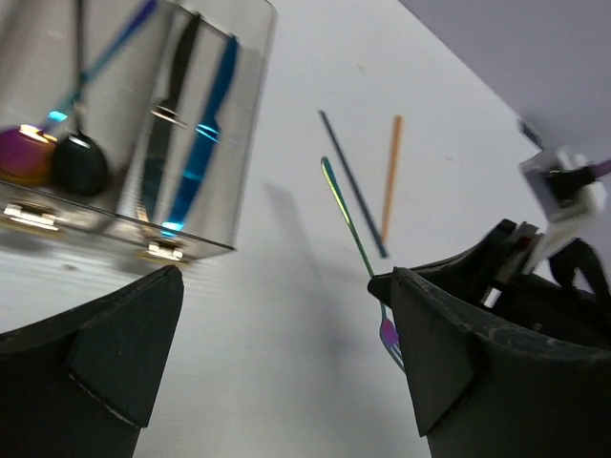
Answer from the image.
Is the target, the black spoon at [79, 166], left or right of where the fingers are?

Left.

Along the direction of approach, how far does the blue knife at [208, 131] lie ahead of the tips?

About 7.8 in.

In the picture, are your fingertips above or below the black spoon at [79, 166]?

Below.

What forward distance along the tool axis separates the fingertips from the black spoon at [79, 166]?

About 4.4 in.

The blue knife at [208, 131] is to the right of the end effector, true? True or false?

False.

